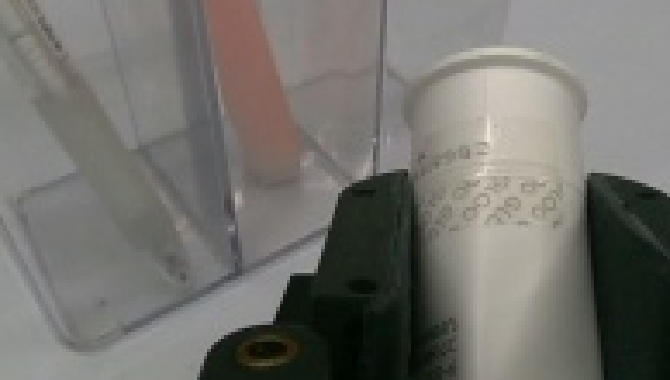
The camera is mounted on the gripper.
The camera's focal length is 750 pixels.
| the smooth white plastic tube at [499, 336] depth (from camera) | 9.1 cm |
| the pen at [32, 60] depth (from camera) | 13.2 cm |
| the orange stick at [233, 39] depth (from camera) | 14.9 cm |
